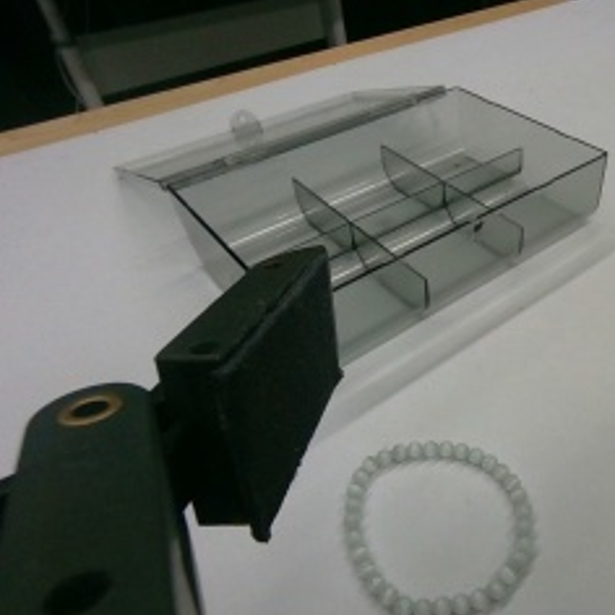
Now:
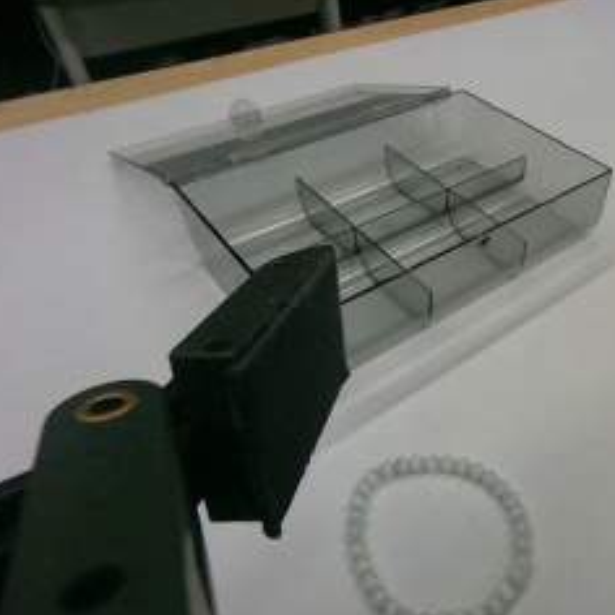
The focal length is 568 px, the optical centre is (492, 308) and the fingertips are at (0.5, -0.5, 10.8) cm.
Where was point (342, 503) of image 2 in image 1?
[339, 492]
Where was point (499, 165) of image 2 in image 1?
[494, 157]
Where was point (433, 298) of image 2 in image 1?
[429, 287]
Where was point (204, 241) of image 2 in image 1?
[204, 244]
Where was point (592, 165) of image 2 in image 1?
[587, 149]
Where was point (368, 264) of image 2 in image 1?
[365, 259]
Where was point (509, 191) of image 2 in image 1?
[507, 183]
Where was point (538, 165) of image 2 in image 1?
[534, 155]
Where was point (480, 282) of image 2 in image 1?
[478, 272]
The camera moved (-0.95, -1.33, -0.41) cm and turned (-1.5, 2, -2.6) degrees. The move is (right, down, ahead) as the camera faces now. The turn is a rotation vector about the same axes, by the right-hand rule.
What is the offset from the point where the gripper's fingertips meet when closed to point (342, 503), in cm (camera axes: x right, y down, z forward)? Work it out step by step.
Match in image 1: (339, 492)
Lens distortion: small
With the camera's turn undone = (339, 492) rotated by (1.5, -2, 2.6) degrees = (311, 470)
Disparity in y = 470 − 503 = -33 px
Pixels from centre = 470 − 308 = 162 px
Depth = (focal length × move down − pixels from centre × move ahead) / disparity = (568 × (-1.33) − 162 × (-0.41)) / (-33) = (-755.44 − (-66.42)) / (-33) = -689.02 / (-33) = 20.9 cm
Right of the camera = (x − centre x) × depth / focal length = (342 − 492) × 20.9 / 568 = -5.5 cm
Down from the camera = (y − centre y) × depth / focal length = (503 − 308) × 20.9 / 568 = 7.2 cm
Offset = (right, down, depth) − fingertips = (-5.5, 7.2, 20.9) − (0.5, -0.5, 10.8) = (-6.0, 7.7, 10.1) cm
Would closing now pinch that exact spot? no
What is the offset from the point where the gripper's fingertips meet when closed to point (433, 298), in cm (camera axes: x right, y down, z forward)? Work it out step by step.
Match in image 1: (429, 287)
Lens distortion: small
With the camera's turn undone = (429, 287) rotated by (1.5, -2, 2.6) degrees = (410, 269)
Disparity in y = 269 − 298 = -29 px
Pixels from centre = 269 − 308 = -39 px
Depth = (focal length × move down − pixels from centre × move ahead) / disparity = (568 × (-1.33) − (-39) × (-0.41)) / (-29) = (-755.44 − 15.99) / (-29) = -771.43 / (-29) = 26.6 cm
Right of the camera = (x − centre x) × depth / focal length = (433 − 492) × 26.6 / 568 = -2.8 cm
Down from the camera = (y − centre y) × depth / focal length = (298 − 308) × 26.6 / 568 = -0.5 cm
Offset = (right, down, depth) − fingertips = (-2.8, -0.5, 26.6) − (0.5, -0.5, 10.8) = (-3.3, 0.0, 15.8) cm
Would closing now pinch that exact spot? no
